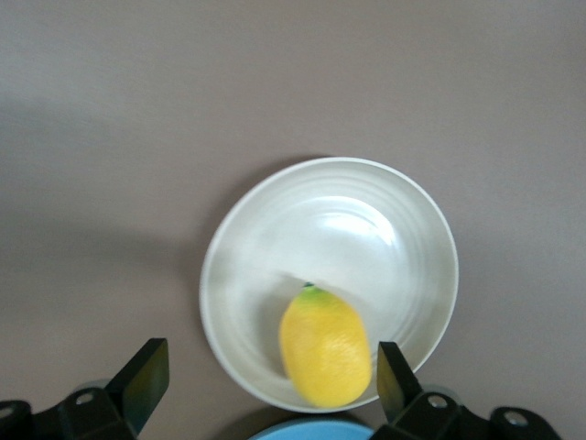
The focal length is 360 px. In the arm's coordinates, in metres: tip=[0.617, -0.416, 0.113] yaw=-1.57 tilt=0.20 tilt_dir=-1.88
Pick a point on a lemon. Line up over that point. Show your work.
Lemon: pixel (322, 334)
Where the gripper would land: (255, 286)
Error right in the image: about 0.039 m
Error up in the image: about -0.021 m
Image right, in the arm's axes = (cos(yaw), sin(yaw)) = (cos(-1.57), sin(-1.57)) = (0.001, -1.000)
Image up, in the arm's axes = (-sin(yaw), cos(yaw)) = (1.000, 0.001)
Move = error right * image right + error up * image up = 0.039 * (0.001, -1.000) + (-0.021) * (1.000, 0.001) = (-0.021, -0.039) m
Target = tip + move = (0.617, -0.416) + (-0.021, -0.039) = (0.596, -0.455) m
Distance to move = sqrt((-0.021)^2 + (-0.039)^2) = 0.044 m
Lined up already (within 0.02 m)? 0.044 >= 0.02, so no
